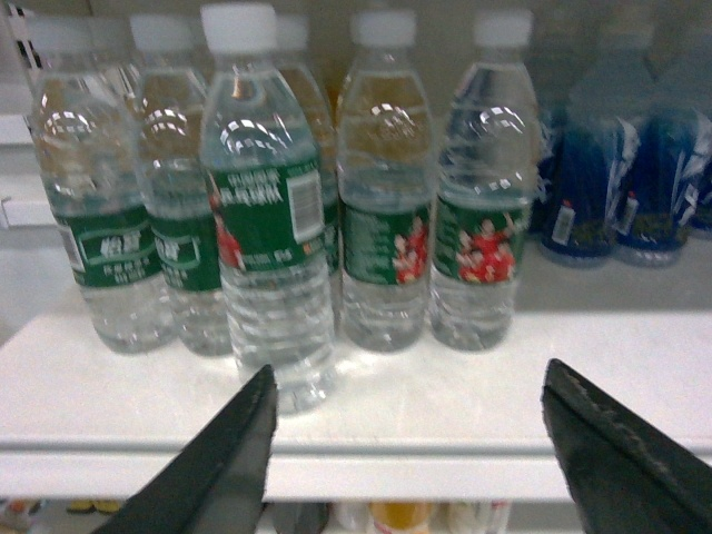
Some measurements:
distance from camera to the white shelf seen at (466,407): 0.29 m
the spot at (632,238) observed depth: 0.44 m
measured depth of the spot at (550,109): 0.42 m
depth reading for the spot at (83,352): 0.34 m
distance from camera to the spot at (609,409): 0.08 m
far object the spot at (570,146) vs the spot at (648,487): The spot at (570,146)
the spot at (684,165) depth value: 0.39 m
